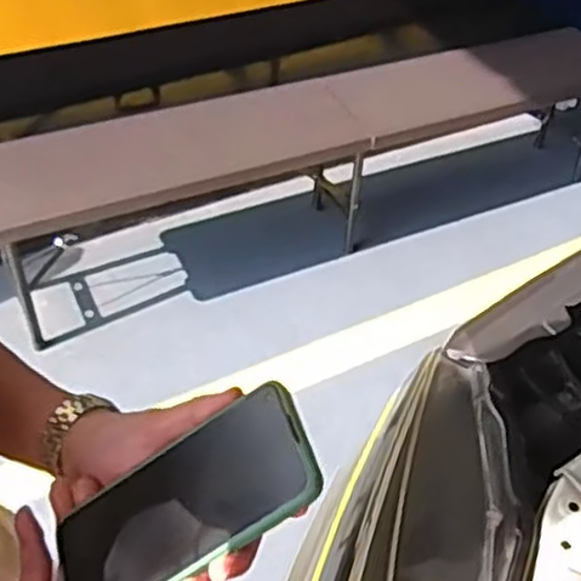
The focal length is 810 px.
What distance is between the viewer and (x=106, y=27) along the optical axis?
209.7 cm

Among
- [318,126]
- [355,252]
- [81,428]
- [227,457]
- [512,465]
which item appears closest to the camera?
[227,457]

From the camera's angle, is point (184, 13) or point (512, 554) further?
point (184, 13)

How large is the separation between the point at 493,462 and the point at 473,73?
1.649 m

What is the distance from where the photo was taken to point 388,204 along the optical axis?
7.947 feet

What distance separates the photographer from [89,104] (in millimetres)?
2215

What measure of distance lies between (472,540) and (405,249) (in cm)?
173.7

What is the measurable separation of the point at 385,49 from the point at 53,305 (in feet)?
4.435

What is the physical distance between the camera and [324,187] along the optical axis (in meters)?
2.421

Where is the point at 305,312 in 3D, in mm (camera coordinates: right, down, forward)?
(41, 58, 2208)

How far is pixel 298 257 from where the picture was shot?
7.593ft

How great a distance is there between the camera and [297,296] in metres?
2.235

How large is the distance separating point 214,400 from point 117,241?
72.36 inches

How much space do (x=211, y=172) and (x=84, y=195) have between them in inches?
12.52

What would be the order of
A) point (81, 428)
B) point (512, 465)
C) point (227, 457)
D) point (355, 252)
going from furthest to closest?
1. point (355, 252)
2. point (512, 465)
3. point (81, 428)
4. point (227, 457)

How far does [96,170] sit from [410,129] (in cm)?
80.2

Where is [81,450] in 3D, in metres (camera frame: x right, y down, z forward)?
(-0.128, 0.099, 0.527)

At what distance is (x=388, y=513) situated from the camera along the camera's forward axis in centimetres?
68.2

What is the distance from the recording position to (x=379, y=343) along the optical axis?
1931 mm

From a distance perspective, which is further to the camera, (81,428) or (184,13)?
(184,13)

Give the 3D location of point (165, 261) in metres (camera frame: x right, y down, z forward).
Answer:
(-0.343, -0.083, 2.298)

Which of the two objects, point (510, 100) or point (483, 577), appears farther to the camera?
point (510, 100)

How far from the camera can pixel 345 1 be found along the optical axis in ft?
7.712
